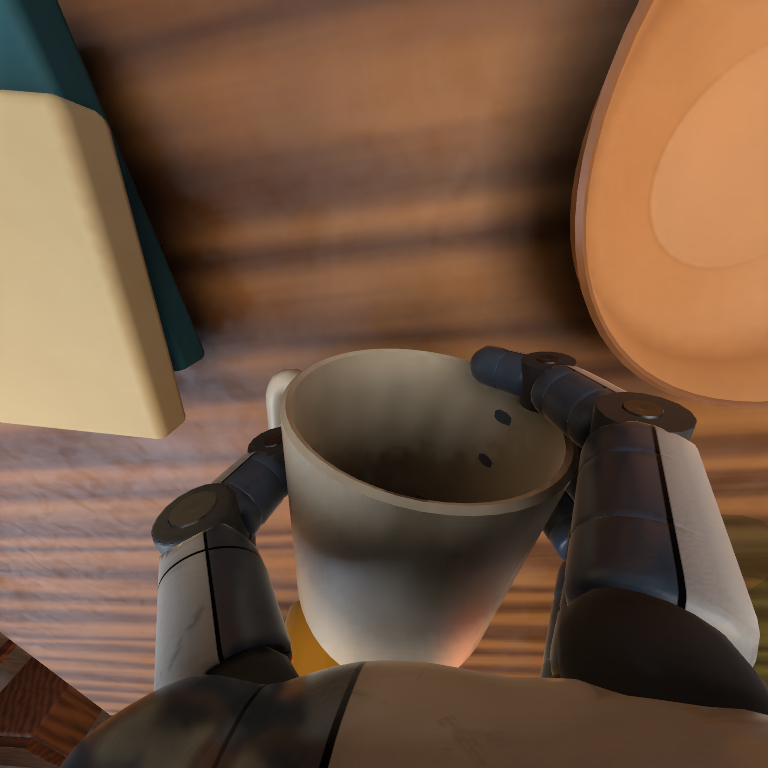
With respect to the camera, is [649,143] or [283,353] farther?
[283,353]

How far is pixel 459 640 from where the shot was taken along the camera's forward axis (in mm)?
87

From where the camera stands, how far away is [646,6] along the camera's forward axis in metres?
0.083

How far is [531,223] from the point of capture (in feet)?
0.513

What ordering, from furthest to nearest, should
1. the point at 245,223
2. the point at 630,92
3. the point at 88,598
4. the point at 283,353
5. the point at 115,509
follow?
the point at 88,598 > the point at 115,509 > the point at 283,353 > the point at 245,223 > the point at 630,92

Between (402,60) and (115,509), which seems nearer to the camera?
(402,60)

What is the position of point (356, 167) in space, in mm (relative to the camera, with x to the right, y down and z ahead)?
(-14, -110, 150)

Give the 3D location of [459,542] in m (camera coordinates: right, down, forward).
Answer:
(0.016, 0.033, 0.061)

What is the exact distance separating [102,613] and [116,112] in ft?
1.753

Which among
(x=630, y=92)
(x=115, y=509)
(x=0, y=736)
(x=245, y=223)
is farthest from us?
(x=0, y=736)

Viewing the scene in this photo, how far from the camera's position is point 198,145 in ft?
0.493

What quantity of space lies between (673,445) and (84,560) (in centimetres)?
50.3

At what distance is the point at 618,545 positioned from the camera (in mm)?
40

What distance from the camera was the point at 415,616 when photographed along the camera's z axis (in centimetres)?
7.6

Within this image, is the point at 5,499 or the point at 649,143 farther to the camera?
the point at 5,499

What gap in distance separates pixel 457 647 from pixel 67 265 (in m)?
0.197

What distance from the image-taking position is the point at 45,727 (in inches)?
52.14

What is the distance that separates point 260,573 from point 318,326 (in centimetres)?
14.4

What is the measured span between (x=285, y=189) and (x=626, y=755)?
0.201m

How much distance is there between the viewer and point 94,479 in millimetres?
266

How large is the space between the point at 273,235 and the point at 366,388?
106 mm

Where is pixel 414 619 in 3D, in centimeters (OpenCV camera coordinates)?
(0.8, 6.1, 7.6)

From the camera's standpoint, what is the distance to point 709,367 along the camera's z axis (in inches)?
5.87
